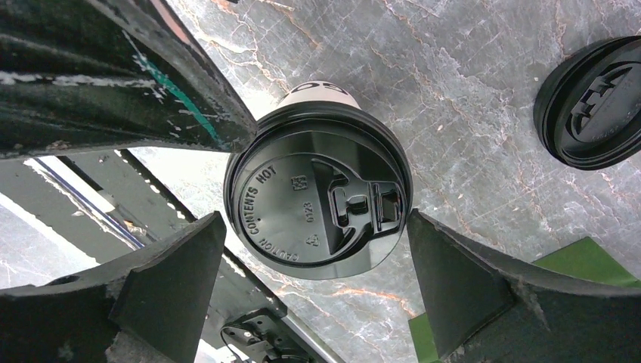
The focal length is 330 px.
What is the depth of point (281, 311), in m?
0.38
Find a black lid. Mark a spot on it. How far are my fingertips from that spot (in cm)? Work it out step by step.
Where the fingertips would meet: pixel (315, 219), depth ≈ 15.0 cm
Black lid: pixel (319, 179), depth ≈ 13.9 cm
Ahead = object depth - fingertip depth = 13.9 - 15.0 = -1.1 cm
Right of the fingertips ≈ 0.2 cm
Down from the fingertips ≈ -1.8 cm
Straight-line distance = √(ahead² + right² + down²) = √((-1.1)² + 0.2² + (-1.8)²) = 2.1 cm
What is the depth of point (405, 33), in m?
0.22
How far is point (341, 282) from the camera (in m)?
0.35
